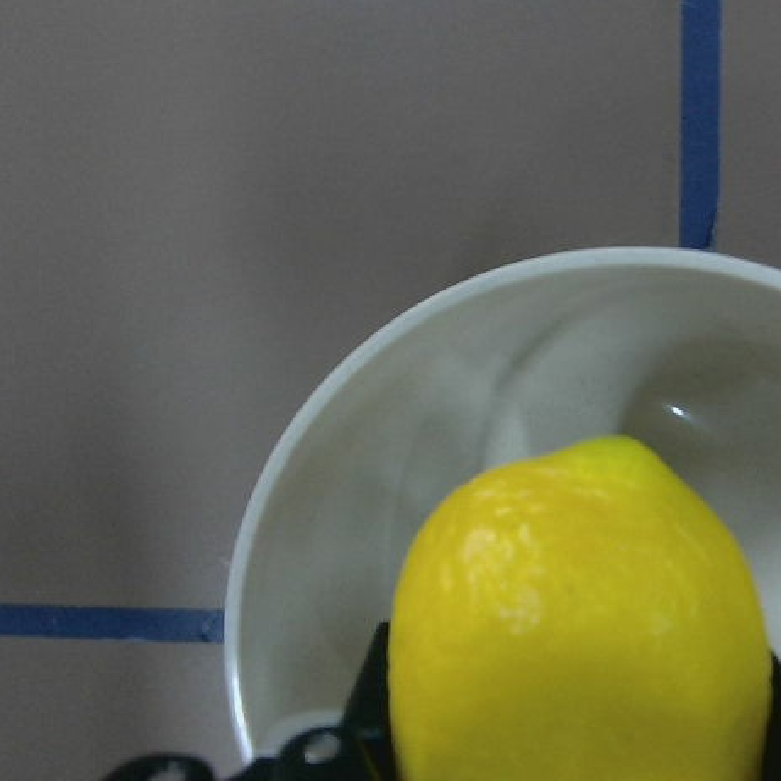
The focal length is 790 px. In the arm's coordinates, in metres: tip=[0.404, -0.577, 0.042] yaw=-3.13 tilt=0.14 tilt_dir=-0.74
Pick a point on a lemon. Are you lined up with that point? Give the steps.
Lemon: at (580, 637)
Where the gripper would land: (561, 658)
Offset right in the picture ≈ 0.004 m
Offset up in the picture ≈ 0.014 m
Picture right, in the arm's axes = (cos(yaw), sin(yaw)) = (cos(-3.13), sin(-3.13)) = (-1.000, -0.012)
Picture up, in the arm's axes = (-sin(yaw), cos(yaw)) = (0.012, -1.000)
Move = offset right × picture right + offset up × picture up = 0.004 × (-1.000, -0.012) + 0.014 × (0.012, -1.000) = (-0.004, -0.014) m
Goal = tip + move = (0.404, -0.577) + (-0.004, -0.014) = (0.400, -0.591) m
Distance to move = √((-0.004)² + (-0.014)²) = 0.015 m
Lined up (within 0.02 m)? 0.015 < 0.02, so yes
